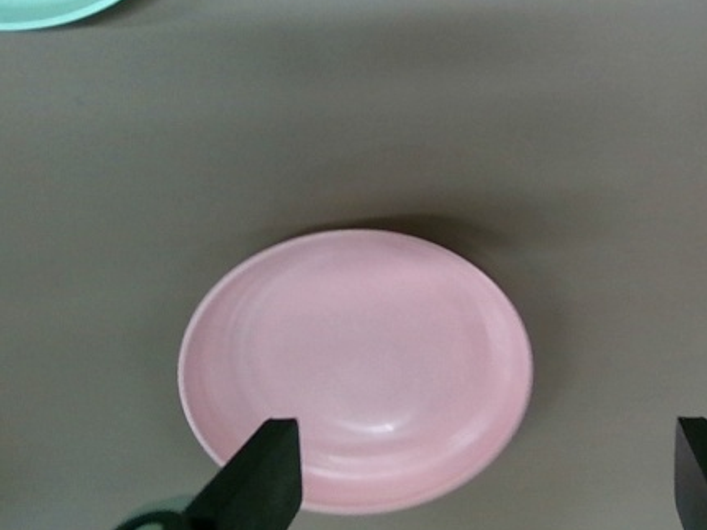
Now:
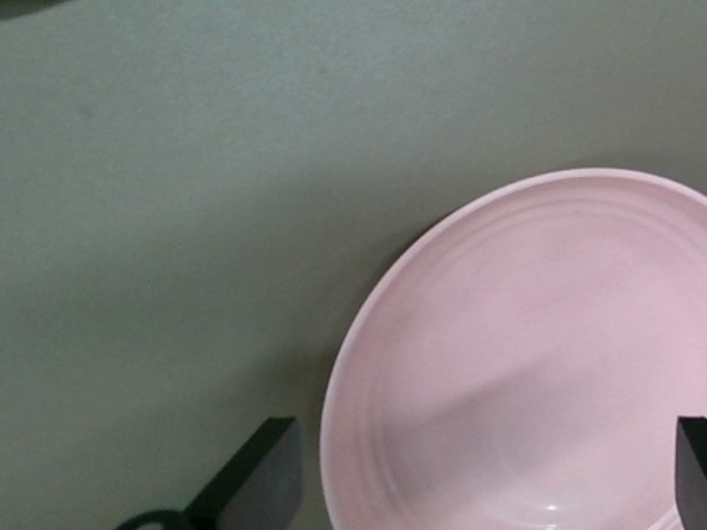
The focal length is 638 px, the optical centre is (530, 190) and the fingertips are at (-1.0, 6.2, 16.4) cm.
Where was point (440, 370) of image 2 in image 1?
[272, 324]
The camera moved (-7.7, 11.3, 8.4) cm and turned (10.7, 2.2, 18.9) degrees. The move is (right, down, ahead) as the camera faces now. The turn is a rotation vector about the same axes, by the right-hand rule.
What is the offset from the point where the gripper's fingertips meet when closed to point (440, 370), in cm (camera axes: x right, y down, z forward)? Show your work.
Match in image 1: (272, 324)
Lens distortion: small
Corrected for the turn = (272, 324) rotated by (-10.7, -2.2, -18.9) degrees = (307, 546)
Shift in y = 546 - 370 = 176 px
Pixels from centre = 546 - 190 = 356 px
Depth = (focal length · move down - pixels from centre · move ahead) / shift = (638 · 11.3 - 356 · 8.4) / 176 = (7209.4 - 2990.4) / 176 = 4219 / 176 = 24.0 cm
Right of the camera = (x - centre x) · depth / focal length = (440 - 530) · 24.0 / 638 = -3.4 cm
Down from the camera = (y - centre y) · depth / focal length = (370 - 190) · 24.0 / 638 = 6.8 cm
Offset = (right, down, depth) - fingertips = (-3.4, 6.8, 24.0) - (-1.0, 6.2, 16.4) = (-2.4, 0.6, 7.6) cm
Between the fingers? no
